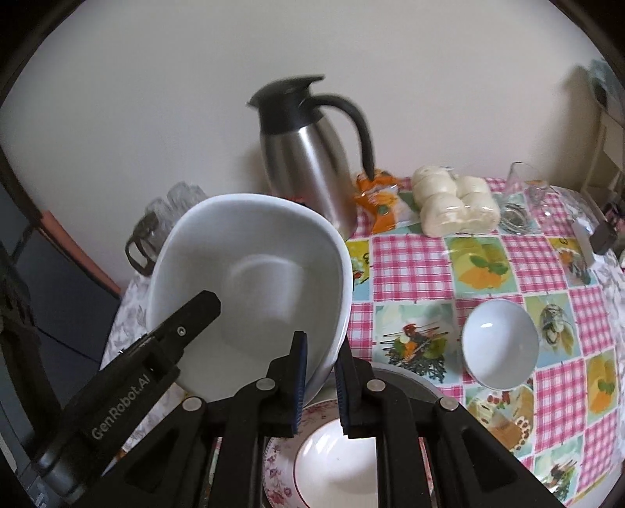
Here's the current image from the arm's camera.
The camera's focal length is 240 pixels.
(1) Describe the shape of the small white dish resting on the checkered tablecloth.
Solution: Round and shallow
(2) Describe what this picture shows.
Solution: A black robotic gripper holds a big white bowl above a table with a patterned cloth, dishes, glassware and a steel jug.
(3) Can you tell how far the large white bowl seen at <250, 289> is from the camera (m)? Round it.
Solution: Approximately 0.16 m.
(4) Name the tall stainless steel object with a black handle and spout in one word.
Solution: Jug
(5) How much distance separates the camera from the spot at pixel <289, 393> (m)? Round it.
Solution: Roughly 0.07 m from the viewpoint.
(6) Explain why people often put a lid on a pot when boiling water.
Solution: A lid traps heat and steam, so the water boils faster and uses less energy.
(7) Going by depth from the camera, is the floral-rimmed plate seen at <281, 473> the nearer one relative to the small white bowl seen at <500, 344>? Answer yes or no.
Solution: Yes.
